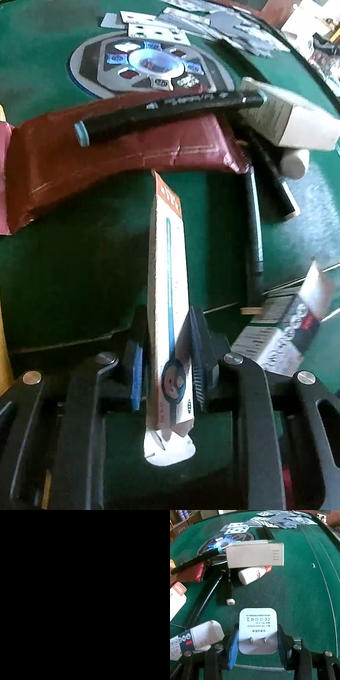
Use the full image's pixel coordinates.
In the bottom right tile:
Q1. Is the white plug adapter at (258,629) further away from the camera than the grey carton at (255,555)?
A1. no

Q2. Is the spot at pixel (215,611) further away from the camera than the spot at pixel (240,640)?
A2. yes

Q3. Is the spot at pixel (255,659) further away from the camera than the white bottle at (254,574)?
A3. no

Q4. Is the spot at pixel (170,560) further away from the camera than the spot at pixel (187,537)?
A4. no

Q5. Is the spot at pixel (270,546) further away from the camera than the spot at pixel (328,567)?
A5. no

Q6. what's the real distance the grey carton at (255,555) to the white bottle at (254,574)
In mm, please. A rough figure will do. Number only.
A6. 34

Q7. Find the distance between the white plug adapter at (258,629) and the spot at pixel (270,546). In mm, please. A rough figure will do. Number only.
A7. 133

